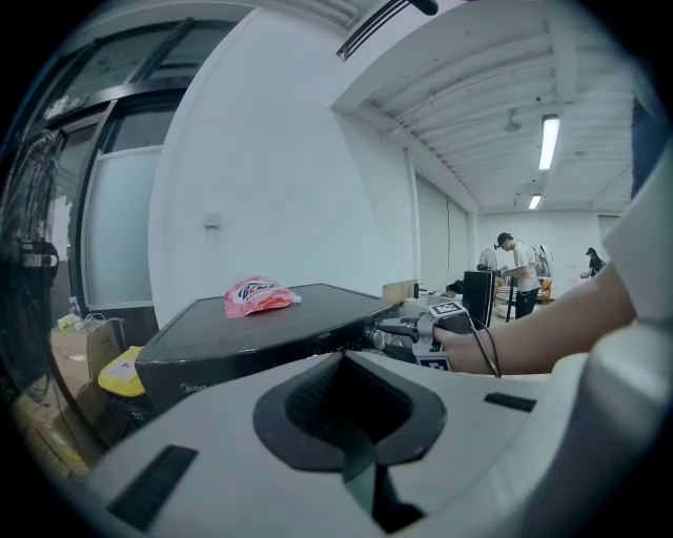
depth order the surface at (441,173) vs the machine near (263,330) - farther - the surface at (441,173)
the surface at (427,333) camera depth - 0.26 m
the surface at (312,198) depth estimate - 1.05 m
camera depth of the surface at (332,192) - 1.13 m
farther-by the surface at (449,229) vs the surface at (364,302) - 2.32 m
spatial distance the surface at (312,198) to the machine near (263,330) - 0.99 m
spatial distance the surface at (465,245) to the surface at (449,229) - 1.28 m
